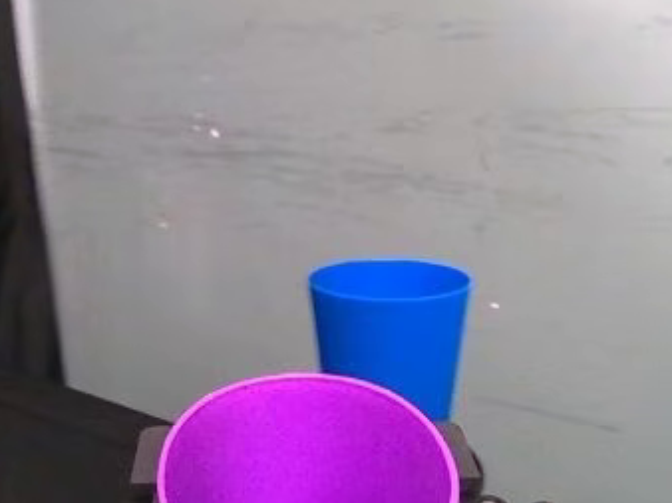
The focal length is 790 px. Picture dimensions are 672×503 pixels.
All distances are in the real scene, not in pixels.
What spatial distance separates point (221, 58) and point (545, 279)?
1.308 ft

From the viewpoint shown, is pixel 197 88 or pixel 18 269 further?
pixel 18 269

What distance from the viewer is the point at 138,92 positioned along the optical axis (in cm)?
89.9

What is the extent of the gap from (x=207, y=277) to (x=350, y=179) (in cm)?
23.3

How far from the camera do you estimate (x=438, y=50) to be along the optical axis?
27.26 inches

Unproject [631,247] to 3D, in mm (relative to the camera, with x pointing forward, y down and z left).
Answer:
(645, -4, -230)

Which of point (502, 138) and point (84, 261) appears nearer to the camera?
point (502, 138)

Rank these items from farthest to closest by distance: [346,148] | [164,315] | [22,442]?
1. [164,315]
2. [346,148]
3. [22,442]

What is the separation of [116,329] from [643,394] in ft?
2.09

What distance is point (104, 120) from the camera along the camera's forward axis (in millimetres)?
942

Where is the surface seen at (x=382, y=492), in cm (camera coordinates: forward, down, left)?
(16.5, 4.9, -0.9)

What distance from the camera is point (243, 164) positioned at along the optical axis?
836mm

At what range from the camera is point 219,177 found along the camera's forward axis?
86.0 cm

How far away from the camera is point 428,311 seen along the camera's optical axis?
28.5cm

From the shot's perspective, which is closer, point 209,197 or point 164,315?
point 209,197

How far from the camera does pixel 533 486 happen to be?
29.21 inches

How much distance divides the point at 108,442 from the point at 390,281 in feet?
0.98

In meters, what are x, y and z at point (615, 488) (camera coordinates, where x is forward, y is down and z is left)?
(0.702, 0.198, -0.233)

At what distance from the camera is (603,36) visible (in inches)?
24.42

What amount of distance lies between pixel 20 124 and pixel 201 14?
31.8 cm

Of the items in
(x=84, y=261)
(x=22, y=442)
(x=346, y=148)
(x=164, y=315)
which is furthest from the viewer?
(x=84, y=261)

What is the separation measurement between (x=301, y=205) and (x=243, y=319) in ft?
0.53

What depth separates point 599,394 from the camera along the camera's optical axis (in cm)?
68.8
